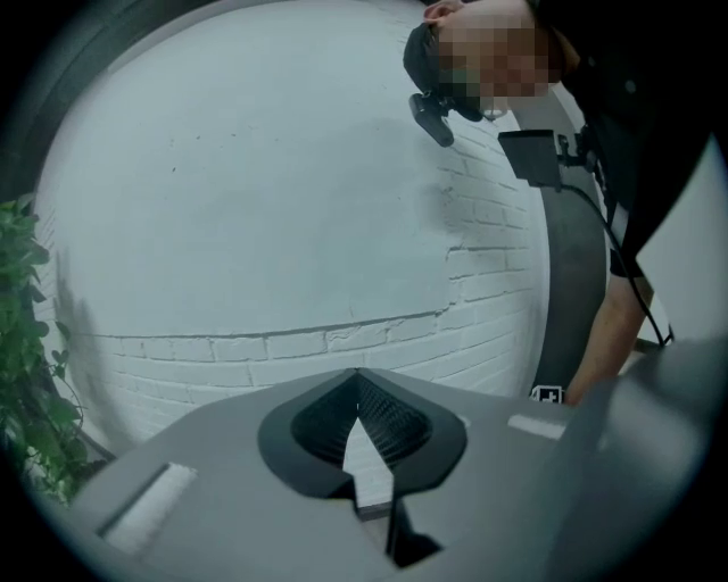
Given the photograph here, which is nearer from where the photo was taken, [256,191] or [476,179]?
[256,191]

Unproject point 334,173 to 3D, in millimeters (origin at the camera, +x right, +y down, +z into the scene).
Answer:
(-54, -214, 276)

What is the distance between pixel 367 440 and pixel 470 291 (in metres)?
0.45

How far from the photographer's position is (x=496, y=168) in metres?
0.35

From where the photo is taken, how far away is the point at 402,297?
0.33 m

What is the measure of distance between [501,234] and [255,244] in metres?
0.56

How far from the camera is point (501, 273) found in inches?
15.14

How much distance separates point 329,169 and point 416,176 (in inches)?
6.92

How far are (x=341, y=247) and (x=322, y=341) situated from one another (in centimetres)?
17.8

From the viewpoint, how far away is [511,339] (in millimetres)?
424

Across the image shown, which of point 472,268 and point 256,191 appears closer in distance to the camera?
point 256,191

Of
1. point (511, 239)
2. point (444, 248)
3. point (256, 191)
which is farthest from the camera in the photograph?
point (511, 239)

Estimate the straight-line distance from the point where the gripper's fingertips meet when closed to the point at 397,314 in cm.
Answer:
22.8

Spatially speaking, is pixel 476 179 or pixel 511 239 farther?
pixel 511 239

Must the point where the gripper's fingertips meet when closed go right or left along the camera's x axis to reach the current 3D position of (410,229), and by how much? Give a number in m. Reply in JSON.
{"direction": "right", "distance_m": 0.080}

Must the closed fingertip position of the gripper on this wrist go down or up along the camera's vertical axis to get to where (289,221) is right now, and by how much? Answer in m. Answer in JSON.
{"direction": "up", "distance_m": 0.173}

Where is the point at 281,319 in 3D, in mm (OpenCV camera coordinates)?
(-149, 54, 288)

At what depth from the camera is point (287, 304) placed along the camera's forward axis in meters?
0.29

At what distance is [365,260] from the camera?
1.003 feet

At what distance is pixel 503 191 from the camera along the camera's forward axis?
1.197ft

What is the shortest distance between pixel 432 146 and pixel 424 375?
534mm

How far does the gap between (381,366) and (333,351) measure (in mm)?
106

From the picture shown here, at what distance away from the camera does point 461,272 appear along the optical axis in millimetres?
355

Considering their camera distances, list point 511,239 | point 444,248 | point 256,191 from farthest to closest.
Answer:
point 511,239 > point 444,248 > point 256,191

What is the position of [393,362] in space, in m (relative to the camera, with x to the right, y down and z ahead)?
(0.060, 0.153, 0.345)

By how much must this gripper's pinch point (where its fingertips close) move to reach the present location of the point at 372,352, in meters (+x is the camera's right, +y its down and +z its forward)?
(0.008, 0.074, 0.223)

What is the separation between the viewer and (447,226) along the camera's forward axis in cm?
33.4
